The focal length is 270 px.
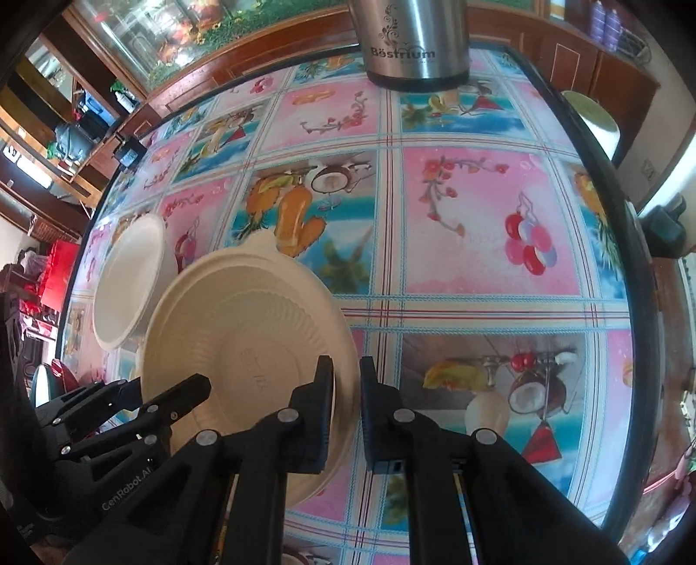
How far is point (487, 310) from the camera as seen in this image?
139 millimetres

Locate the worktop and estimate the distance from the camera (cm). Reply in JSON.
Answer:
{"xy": [478, 243], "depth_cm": 15.3}

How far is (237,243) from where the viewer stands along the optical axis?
0.662 ft

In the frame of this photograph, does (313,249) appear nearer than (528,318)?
No

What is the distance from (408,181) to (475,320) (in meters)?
0.109

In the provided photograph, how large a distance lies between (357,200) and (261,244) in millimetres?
81

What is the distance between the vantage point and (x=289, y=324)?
0.501 ft

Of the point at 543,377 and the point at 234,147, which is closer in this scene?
the point at 543,377

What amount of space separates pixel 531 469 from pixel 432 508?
0.109ft

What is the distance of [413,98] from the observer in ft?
0.692

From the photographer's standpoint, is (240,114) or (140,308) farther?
(240,114)

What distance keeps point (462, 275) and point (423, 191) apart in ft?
0.224

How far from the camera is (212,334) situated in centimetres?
17.0

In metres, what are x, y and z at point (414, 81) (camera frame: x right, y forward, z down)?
(0.070, 0.200, -0.214)

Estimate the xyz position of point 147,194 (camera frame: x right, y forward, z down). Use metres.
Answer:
(-0.288, 0.291, -0.144)

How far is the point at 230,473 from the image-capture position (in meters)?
0.065

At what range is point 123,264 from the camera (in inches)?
8.09

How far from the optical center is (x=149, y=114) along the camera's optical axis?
843 mm
